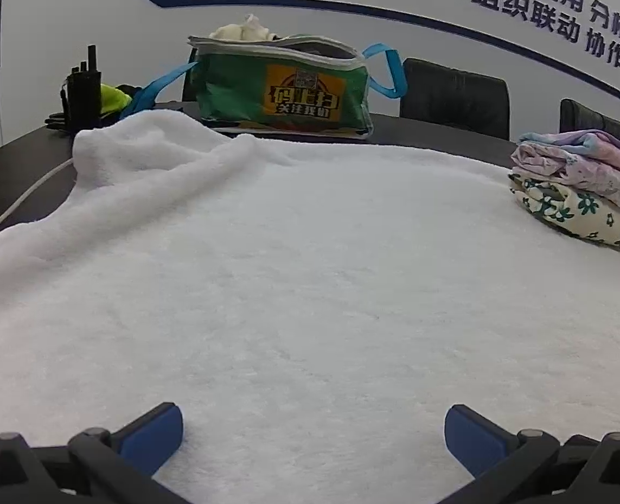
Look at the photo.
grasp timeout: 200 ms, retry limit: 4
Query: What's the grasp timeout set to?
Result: 200 ms
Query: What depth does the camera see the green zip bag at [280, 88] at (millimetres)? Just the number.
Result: 592
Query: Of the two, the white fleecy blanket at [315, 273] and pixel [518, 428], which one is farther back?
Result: white fleecy blanket at [315, 273]
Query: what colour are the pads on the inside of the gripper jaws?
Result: Blue
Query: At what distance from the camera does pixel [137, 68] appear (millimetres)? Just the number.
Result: 2287
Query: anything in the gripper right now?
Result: No, it's empty
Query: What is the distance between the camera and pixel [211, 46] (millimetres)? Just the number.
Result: 560
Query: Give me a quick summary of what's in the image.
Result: A two-jawed gripper is over a table covered by a fluffy white cloth, with a green bag and a walkie-talkie-like device at the back, folded patterned fabric on the right, and black chairs behind.
